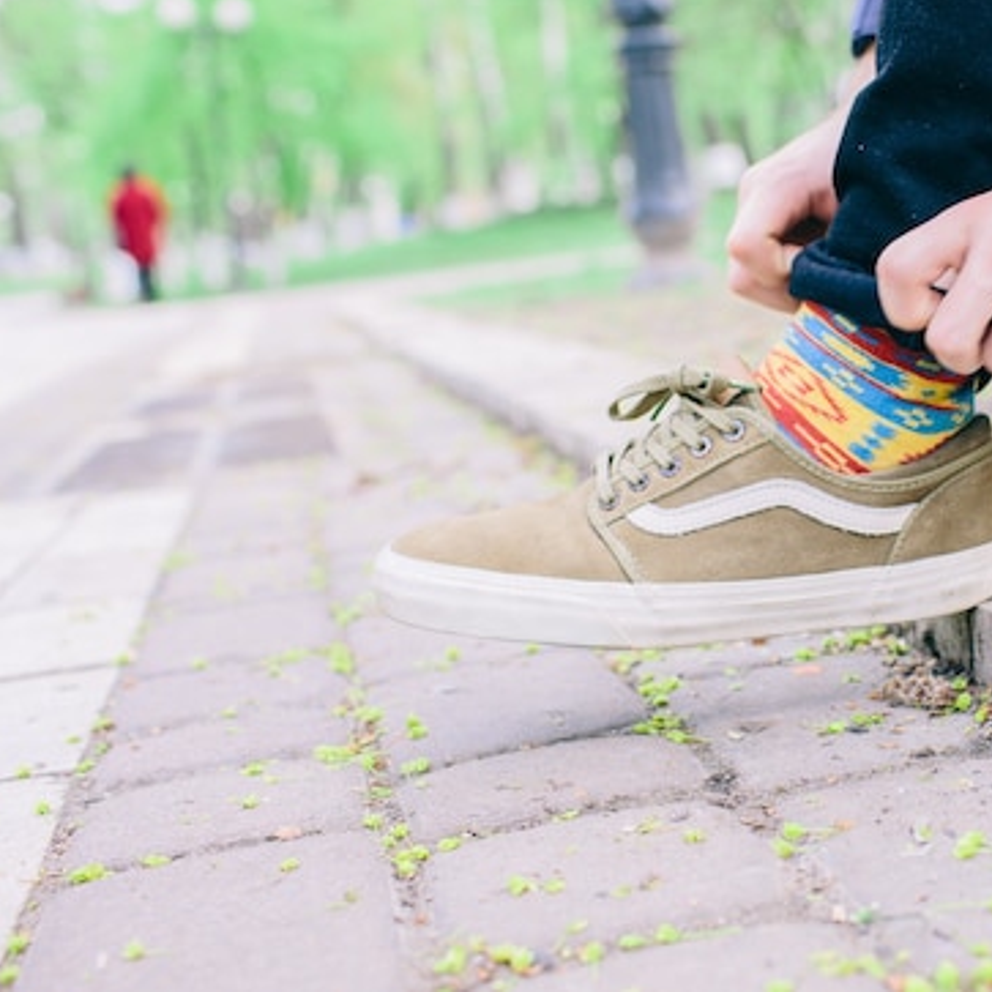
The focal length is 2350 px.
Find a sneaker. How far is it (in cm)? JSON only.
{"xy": [709, 539], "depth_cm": 110.1}
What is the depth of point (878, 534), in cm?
111.1
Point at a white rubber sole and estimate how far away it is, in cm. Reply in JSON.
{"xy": [681, 602], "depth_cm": 109.7}
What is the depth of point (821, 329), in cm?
110.3
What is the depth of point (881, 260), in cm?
102.6
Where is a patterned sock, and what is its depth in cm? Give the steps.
Location: (859, 394)
Edge pixels: (761, 364), (963, 424)
Size in pixels = sqrt((963 - 761)**2 + (424 - 364)**2) = 211 px
True size ~ 9.9 cm
Distance = focal length * true size / size in pixels = 2350 * 9.9 / 211 = 110.3 cm
